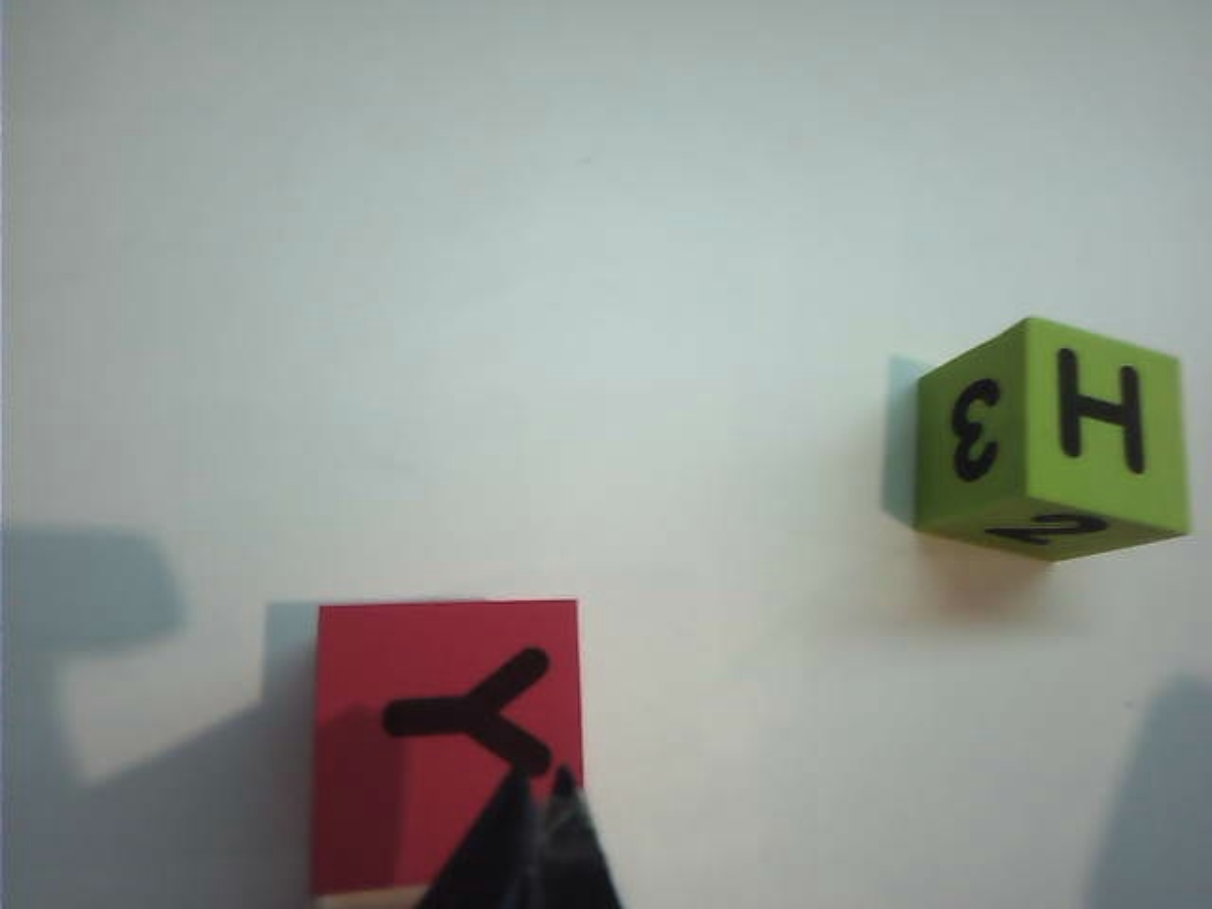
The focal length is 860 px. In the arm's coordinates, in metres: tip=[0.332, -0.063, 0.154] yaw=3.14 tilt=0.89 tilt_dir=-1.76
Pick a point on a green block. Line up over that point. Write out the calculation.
Green block: at (1055, 442)
Going straight down, the gripper lands at: (479, 792)
Offset right in the image ≈ 0.140 m
Offset up in the image ≈ 0.087 m
Image right, in the arm's axes = (cos(yaw), sin(yaw)) = (cos(3.14), sin(3.14)) = (-1.000, 0.002)
Image up, in the arm's axes = (-sin(yaw), cos(yaw)) = (-0.002, -1.000)
Move = offset right × image right + offset up × image up = 0.140 × (-1.000, 0.002) + 0.087 × (-0.002, -1.000) = (-0.140, -0.087) m
Target = tip + move = (0.332, -0.063) + (-0.140, -0.087) = (0.192, -0.150) m
Length of the move = √((-0.140)² + (-0.087)²) = 0.165 m
Already lined up (within 0.02 m)? 0.165 ≥ 0.02, so no
